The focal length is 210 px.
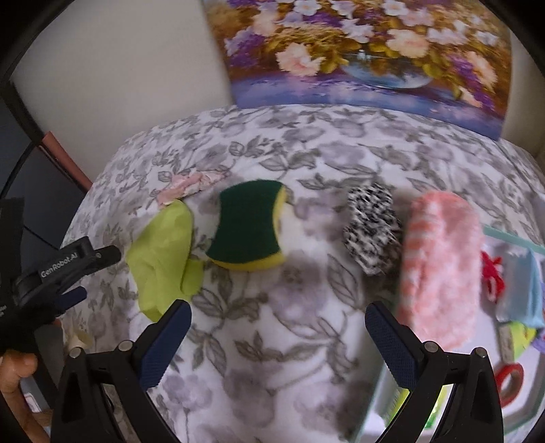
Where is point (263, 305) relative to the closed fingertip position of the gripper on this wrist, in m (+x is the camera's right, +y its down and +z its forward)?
(-0.013, 0.025, 0.064)

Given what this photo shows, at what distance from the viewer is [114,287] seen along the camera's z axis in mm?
249

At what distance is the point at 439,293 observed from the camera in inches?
4.94

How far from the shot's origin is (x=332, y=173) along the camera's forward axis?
24.7cm

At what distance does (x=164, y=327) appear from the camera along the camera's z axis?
7.8 cm

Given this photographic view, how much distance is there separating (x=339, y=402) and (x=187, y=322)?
0.476ft

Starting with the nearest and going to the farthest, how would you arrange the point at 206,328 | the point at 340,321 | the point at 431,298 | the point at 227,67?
the point at 431,298 → the point at 340,321 → the point at 206,328 → the point at 227,67

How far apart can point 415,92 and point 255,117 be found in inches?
12.29

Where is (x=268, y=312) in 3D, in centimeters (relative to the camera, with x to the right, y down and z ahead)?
(-0.7, 6.8, 18.9)

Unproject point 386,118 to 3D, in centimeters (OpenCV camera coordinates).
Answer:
(19.0, -21.1, 28.1)

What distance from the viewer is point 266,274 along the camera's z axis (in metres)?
0.208

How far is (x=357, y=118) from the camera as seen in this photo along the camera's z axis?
0.963 ft

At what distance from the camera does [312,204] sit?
234 millimetres

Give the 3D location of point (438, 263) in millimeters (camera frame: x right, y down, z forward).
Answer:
(128, 18, 129)

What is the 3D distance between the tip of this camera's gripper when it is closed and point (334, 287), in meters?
0.078

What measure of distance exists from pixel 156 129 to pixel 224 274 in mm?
546

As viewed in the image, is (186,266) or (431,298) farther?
(186,266)

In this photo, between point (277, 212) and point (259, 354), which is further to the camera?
point (277, 212)

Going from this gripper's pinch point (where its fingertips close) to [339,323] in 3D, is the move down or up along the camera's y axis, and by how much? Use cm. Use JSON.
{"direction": "down", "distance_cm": 3.7}

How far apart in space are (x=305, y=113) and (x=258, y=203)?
0.232 metres

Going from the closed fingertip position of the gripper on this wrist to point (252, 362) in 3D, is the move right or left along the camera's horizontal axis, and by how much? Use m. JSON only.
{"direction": "left", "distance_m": 0.023}

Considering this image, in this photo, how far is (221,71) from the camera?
1.184ft

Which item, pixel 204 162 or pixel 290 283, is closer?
pixel 290 283

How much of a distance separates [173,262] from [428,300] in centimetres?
26.1

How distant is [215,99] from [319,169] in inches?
15.06

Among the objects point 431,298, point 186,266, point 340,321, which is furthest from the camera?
point 186,266

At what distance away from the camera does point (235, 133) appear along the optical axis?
0.344 meters
